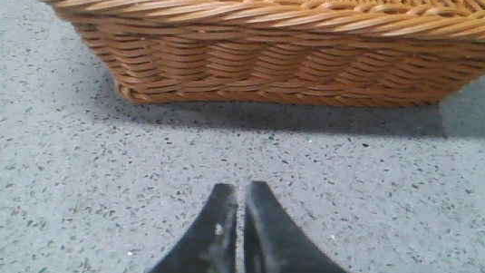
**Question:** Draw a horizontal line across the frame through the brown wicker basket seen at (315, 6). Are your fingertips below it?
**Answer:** yes

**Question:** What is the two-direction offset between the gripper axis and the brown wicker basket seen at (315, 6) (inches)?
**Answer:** 1.2 inches to the right / 1.9 inches up

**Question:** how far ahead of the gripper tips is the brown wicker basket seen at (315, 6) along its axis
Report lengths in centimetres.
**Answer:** 8.5 centimetres

